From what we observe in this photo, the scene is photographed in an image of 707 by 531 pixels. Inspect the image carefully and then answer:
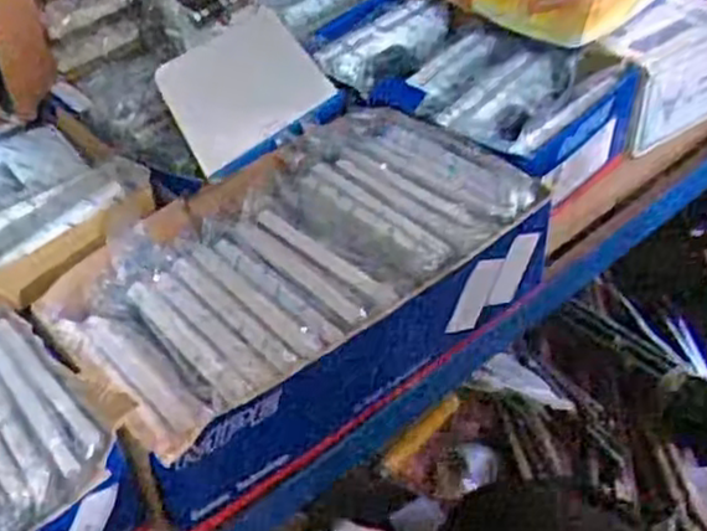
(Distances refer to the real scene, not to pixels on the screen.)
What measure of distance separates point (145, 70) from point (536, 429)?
683mm

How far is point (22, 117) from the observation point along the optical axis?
649mm

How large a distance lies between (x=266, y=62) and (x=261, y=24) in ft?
0.089

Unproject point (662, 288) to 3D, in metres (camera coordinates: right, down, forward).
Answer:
(0.452, 0.034, 1.339)

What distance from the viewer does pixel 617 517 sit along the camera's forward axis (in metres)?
1.062

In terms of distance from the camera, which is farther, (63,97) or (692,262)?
(692,262)

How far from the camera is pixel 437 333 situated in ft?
1.761

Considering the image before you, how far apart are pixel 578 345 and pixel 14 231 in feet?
2.686

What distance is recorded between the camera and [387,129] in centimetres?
61.6

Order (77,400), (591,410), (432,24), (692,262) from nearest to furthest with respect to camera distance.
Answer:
(77,400)
(432,24)
(591,410)
(692,262)

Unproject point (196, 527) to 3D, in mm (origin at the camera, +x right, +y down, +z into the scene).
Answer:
(-85, 142, 474)

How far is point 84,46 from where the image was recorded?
0.660 meters

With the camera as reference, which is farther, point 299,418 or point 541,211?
point 541,211

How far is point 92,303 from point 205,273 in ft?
0.229

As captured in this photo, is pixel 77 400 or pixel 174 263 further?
pixel 174 263

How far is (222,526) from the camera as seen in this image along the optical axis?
48.7cm

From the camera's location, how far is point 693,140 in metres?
0.746

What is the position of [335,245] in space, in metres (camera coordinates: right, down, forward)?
(-0.011, -0.012, 0.549)

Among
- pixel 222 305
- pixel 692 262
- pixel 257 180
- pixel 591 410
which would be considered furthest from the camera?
pixel 692 262

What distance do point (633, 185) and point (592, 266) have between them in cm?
10.3

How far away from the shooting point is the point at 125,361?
49.2 centimetres

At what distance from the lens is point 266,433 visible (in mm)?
471

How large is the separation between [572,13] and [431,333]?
0.270 m
